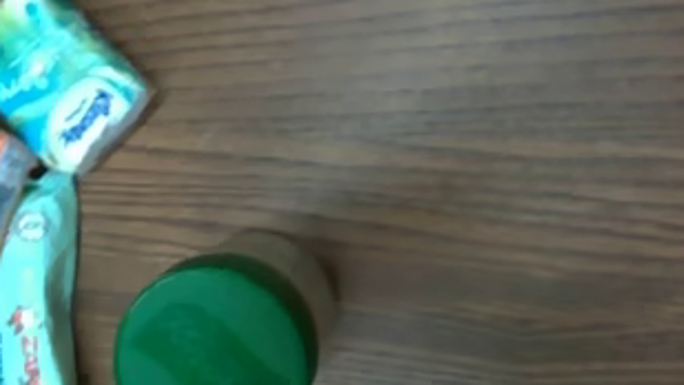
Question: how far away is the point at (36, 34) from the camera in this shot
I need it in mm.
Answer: 290 millimeters

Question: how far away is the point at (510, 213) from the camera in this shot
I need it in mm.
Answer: 299 millimeters

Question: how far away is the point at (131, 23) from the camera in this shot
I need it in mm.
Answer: 311 millimeters

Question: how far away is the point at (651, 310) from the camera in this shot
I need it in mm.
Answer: 296 millimeters

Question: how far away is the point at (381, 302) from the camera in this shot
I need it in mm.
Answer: 307 millimeters

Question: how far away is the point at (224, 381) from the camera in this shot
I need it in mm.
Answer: 225 millimeters

